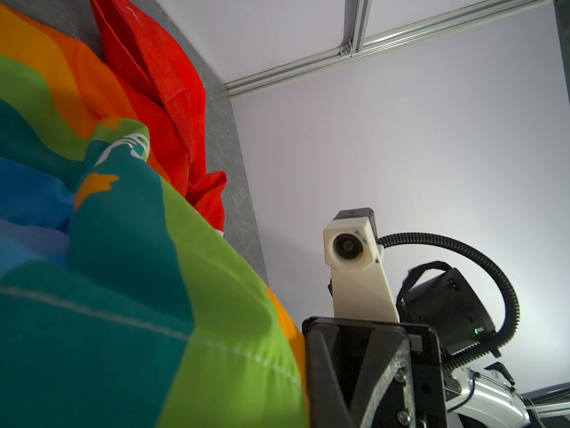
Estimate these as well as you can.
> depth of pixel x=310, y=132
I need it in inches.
Approximately 28.0 inches.
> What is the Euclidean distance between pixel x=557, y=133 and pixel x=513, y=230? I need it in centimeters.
approx 28.0 centimeters
